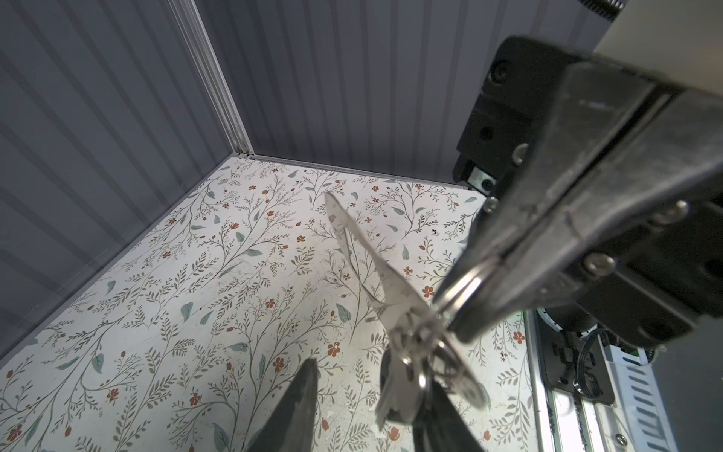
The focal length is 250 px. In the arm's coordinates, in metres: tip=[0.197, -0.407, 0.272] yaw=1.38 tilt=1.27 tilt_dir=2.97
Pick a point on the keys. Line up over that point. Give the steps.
Keys: pixel (403, 386)
Where the gripper would land: below the image
Gap right in the image ≈ 0.014 m
Gap up in the image ≈ -0.010 m, ignoring height (the point only appears above the landing spot because of the viewpoint)
Image right, in the arm's axes = (cos(yaw), sin(yaw)) = (cos(1.38), sin(1.38)) = (0.190, 0.982)
Image up, in the arm's axes = (-sin(yaw), cos(yaw)) = (-0.982, 0.190)
Move = gap right × image right + gap up × image up = 0.014 × (0.190, 0.982) + (-0.010) × (-0.982, 0.190) = (0.012, 0.012) m
Target = tip + move = (0.197, -0.407) + (0.012, 0.012) = (0.209, -0.395) m
Length of the move = √(0.012² + 0.012²) = 0.017 m
Lined up before moving (within 0.02 m)? 0.017 < 0.02, so yes
